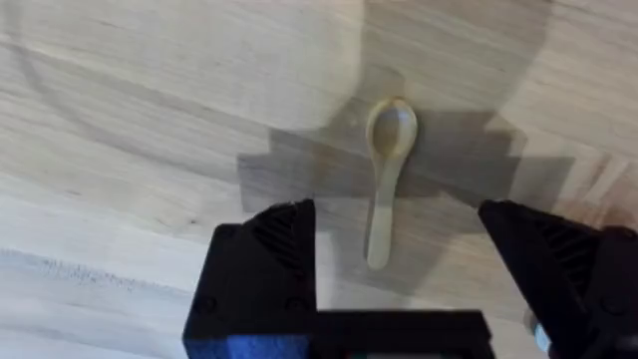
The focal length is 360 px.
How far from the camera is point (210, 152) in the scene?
191mm

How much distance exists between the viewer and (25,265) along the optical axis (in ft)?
0.777

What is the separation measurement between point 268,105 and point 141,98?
62mm

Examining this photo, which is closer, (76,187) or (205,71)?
(205,71)

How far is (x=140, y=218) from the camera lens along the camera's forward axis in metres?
0.216

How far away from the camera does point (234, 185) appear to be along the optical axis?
203 millimetres

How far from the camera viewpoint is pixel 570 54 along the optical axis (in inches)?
6.44

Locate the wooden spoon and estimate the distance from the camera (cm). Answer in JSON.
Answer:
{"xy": [385, 173], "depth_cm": 19.7}

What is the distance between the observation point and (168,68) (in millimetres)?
168

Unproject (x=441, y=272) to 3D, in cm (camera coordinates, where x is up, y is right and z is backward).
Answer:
(-5.9, 8.2, -23.9)

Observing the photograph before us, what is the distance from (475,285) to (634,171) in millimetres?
112

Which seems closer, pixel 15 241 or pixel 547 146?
pixel 547 146

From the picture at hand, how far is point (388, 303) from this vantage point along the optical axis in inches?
10.09

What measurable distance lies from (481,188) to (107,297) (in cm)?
25.6

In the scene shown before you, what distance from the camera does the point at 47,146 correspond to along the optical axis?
18.9 centimetres

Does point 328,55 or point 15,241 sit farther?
point 15,241

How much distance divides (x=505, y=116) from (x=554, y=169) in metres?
0.046

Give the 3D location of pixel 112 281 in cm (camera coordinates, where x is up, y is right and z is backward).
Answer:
(-6.6, -13.8, -24.5)
